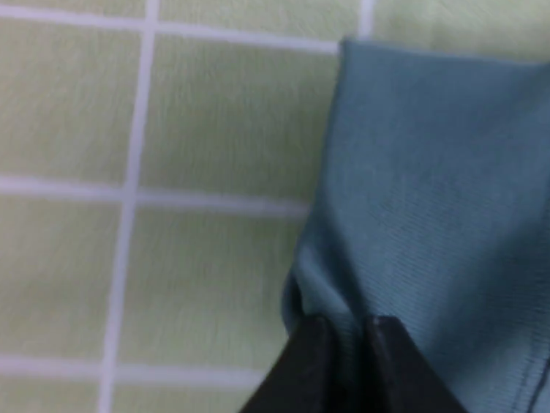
Looking at this photo, is the spot at pixel x=28, y=105 or the spot at pixel x=277, y=369 farther from where the picture was taken? Tell me briefly.
Answer: the spot at pixel x=28, y=105
How long would a straight line from the spot at pixel x=91, y=362 to the cuff near x=447, y=170 be? Measure in m. Tell me briefly.
Answer: Just about 0.085 meters.
Estimate the distance from the camera to the cuff near x=447, y=170. Measure in m. Tell me briefly.
Answer: Looks like 0.134 meters.
Judging from the image, how far is the spot at pixel x=284, y=329 from the spot at pixel x=42, y=84? Measure in m. Tell me briefly.
Answer: That's roughly 0.075 meters.
camera to the spot at pixel x=19, y=103 distance pls
Measure in m. Tell me briefly.
Answer: It's roughly 0.149 meters from the lens.
Check: the spot at pixel x=191, y=29 nearer than 0.07 meters to camera? Reply YES or NO.
Answer: NO
Tell me how far into the scene the spot at pixel x=42, y=84 sits, measured from the camera. Measure in m. Tell me briefly.
Answer: I'd estimate 0.149 meters.
